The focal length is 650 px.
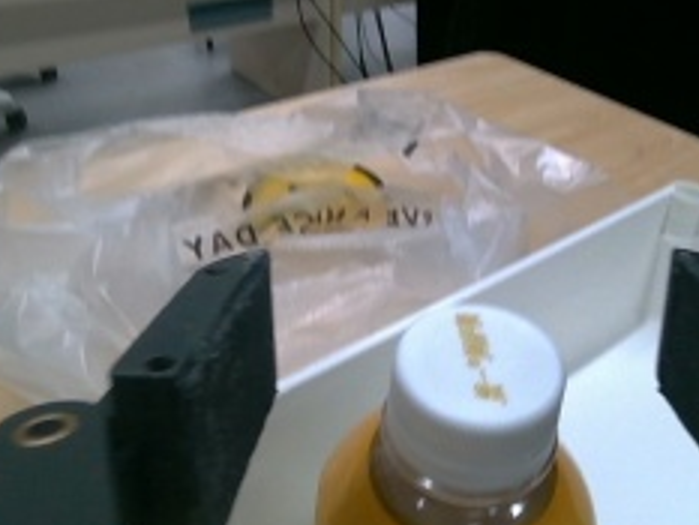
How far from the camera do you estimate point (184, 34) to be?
151.2 centimetres

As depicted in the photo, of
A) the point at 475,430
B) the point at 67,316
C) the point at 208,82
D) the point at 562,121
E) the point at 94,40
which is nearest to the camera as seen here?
the point at 475,430

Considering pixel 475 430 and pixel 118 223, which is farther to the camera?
pixel 118 223

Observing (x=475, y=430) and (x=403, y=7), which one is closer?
(x=475, y=430)

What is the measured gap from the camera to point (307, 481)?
242mm

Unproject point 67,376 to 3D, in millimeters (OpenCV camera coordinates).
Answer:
(-91, 37, 219)

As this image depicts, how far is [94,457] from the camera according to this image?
0.063 metres

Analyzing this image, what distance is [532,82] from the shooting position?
0.655m

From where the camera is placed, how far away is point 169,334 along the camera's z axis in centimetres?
7.9

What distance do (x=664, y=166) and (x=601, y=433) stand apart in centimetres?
30.5

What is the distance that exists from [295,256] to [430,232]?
5.4 cm

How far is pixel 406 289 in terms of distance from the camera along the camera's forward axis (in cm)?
24.4

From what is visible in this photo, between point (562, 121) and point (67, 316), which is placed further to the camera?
point (562, 121)

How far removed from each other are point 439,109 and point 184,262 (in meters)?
0.176

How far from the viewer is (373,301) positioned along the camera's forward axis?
9.38 inches

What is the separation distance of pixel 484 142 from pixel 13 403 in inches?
11.18

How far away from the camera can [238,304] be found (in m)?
0.089

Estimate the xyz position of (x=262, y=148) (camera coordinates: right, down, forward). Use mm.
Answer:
(-51, -68, 392)

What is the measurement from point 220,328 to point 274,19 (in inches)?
65.33

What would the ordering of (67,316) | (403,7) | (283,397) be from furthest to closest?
(403,7), (67,316), (283,397)

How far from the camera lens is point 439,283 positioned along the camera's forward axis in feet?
0.835

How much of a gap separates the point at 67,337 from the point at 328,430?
9.7cm

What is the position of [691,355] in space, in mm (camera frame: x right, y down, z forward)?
(50, 14, 91)
